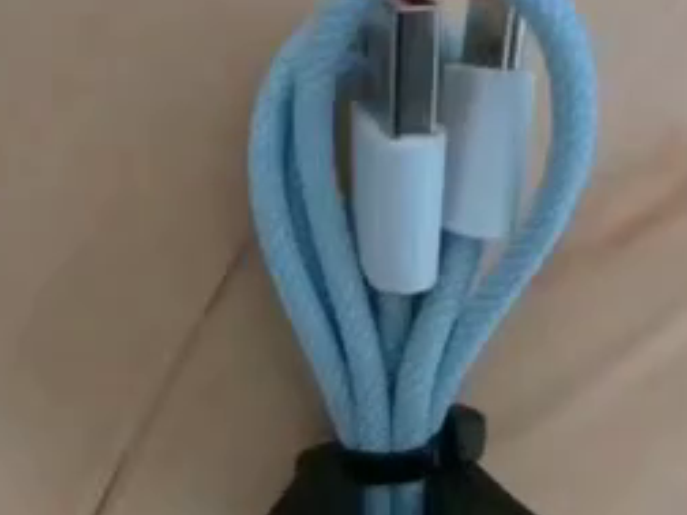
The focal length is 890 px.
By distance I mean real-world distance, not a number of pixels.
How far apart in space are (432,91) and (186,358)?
0.136 feet

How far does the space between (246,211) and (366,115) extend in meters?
0.018

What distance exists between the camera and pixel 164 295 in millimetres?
101

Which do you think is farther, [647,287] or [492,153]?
[647,287]

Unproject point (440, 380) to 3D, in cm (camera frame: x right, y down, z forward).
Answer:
(1.1, 1.4, 10.1)

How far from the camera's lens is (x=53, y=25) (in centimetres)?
9.3

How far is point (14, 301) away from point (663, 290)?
0.081m

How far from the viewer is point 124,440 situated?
0.340 feet

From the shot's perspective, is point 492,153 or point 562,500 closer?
point 492,153

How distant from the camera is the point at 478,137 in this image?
0.313 ft

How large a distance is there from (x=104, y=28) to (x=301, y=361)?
44 mm

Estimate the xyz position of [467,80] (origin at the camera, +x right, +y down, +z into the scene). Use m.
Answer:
(0.013, -0.018, 0.094)

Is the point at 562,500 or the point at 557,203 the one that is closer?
the point at 557,203

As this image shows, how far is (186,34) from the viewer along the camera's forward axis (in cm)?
9.6

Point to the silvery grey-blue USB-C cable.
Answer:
(426, 140)

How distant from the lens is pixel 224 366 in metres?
0.105

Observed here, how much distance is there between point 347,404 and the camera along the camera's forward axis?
99 mm

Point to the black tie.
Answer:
(402,453)

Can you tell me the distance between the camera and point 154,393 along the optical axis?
0.103 metres
